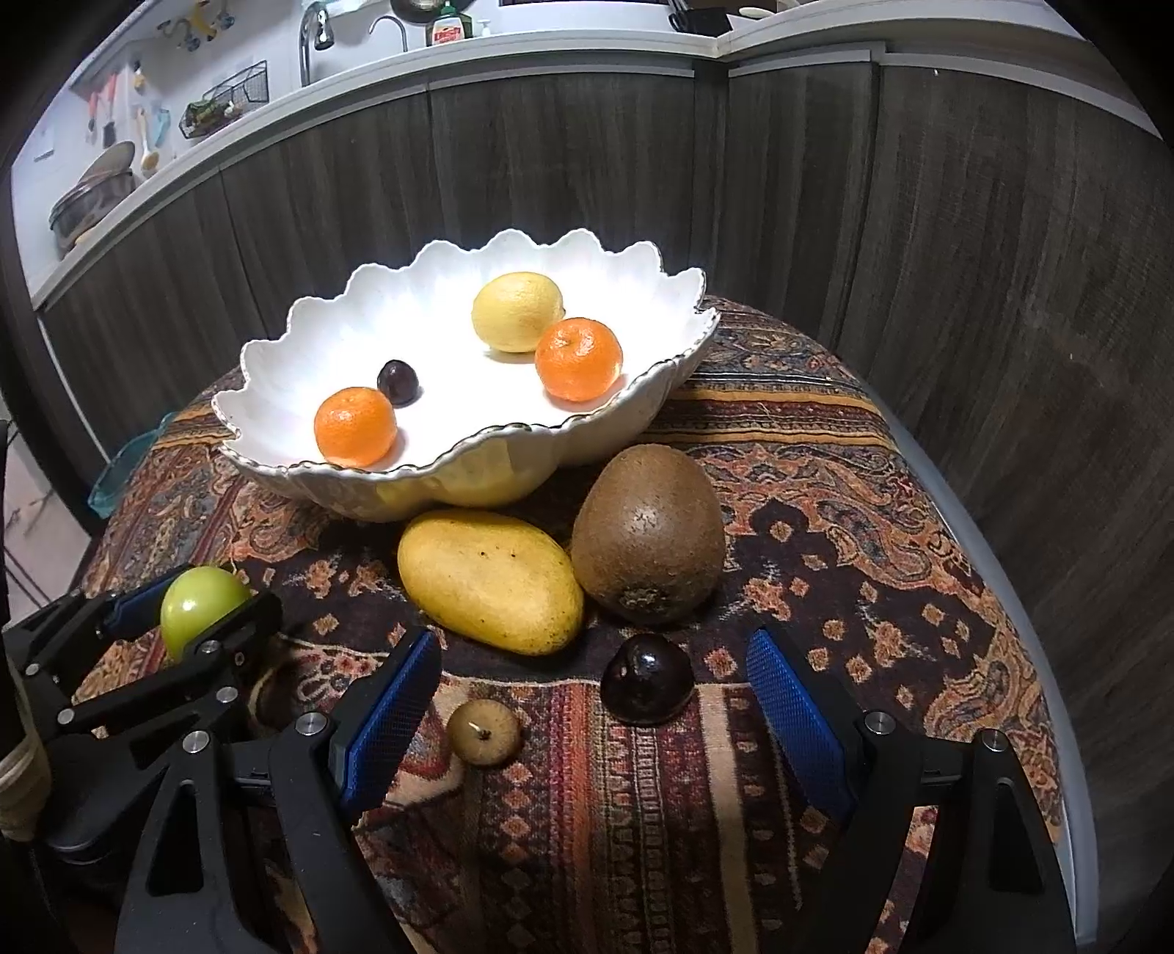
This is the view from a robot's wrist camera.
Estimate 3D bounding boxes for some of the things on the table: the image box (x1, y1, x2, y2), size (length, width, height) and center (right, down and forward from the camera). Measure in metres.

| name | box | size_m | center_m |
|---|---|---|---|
| small brown round fruit | [446, 699, 522, 768] | [0.021, 0.019, 0.019] | [-0.031, 0.080, 0.122] |
| brown kiwi | [571, 444, 725, 625] | [0.046, 0.046, 0.051] | [0.020, 0.026, 0.152] |
| yellow mango | [397, 509, 584, 655] | [0.068, 0.041, 0.032] | [-0.033, 0.040, 0.155] |

